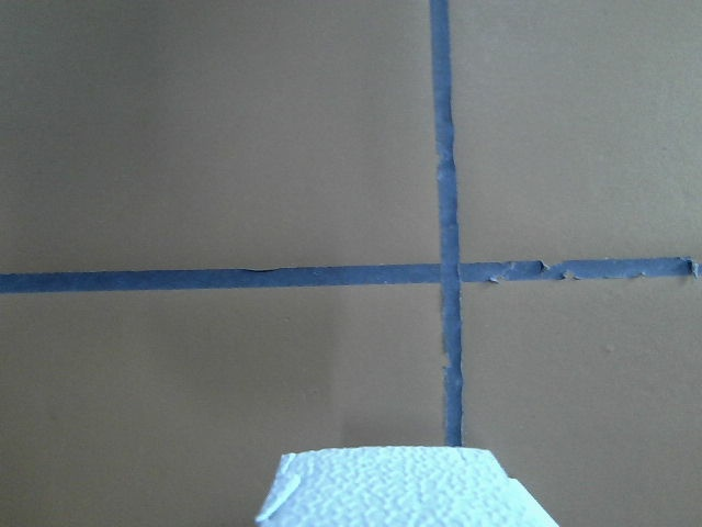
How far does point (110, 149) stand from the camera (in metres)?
0.26

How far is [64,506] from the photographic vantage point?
24.8 cm

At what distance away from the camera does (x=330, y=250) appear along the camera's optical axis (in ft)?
0.85

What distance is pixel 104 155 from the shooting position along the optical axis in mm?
259

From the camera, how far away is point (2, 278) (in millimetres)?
254

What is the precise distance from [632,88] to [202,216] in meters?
0.23

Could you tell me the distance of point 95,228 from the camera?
0.26 meters

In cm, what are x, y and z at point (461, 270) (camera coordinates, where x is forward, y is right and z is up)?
(26.0, 5.6, -0.2)

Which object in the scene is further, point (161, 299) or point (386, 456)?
point (161, 299)

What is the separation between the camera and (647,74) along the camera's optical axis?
270 mm

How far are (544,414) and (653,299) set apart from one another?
82mm

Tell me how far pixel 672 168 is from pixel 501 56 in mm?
108

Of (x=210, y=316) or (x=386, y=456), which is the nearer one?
(x=386, y=456)

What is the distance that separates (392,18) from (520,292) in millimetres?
158

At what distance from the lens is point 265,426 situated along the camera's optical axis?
0.25 m

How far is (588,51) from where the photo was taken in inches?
10.64

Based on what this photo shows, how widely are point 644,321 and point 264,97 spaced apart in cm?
22.7

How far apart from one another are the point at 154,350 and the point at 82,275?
0.171 ft

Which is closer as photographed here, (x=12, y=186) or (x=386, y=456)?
(x=386, y=456)

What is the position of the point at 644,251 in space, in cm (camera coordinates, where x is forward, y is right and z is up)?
(26.4, 15.2, 0.8)

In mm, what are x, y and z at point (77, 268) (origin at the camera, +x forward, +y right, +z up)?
(255, -137, -1)
